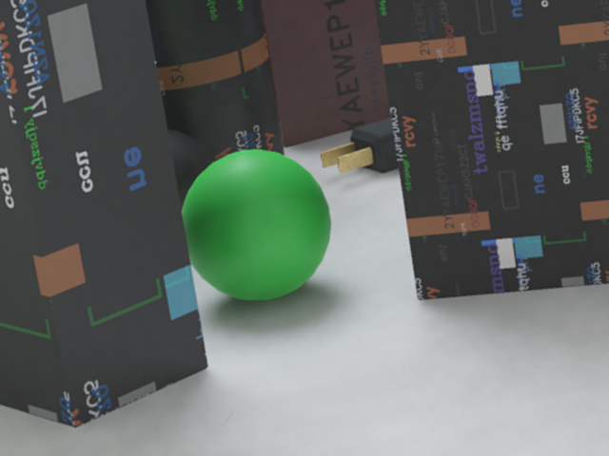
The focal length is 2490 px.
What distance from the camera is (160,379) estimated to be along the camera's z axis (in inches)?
31.25

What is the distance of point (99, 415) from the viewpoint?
0.779 meters

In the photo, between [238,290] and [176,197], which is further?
[238,290]

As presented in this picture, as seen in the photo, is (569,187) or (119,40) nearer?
(119,40)

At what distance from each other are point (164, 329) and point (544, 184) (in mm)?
135

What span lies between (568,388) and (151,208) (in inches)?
5.63

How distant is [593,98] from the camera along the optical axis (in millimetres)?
807

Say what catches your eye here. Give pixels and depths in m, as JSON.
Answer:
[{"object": "ball", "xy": [256, 225], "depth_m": 0.834}]

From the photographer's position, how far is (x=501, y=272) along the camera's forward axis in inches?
32.72

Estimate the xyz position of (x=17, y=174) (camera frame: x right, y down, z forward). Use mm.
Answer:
(-87, -16, 752)

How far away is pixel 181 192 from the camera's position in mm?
923

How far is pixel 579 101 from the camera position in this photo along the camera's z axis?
80.8cm

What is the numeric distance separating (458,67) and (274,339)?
108 millimetres

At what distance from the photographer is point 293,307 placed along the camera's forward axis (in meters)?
0.852

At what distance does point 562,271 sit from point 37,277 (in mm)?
180

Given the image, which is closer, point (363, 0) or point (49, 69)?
point (49, 69)

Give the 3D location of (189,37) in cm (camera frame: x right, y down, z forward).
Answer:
(-4.4, -7.4, 96.2)

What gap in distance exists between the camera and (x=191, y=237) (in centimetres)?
84.6
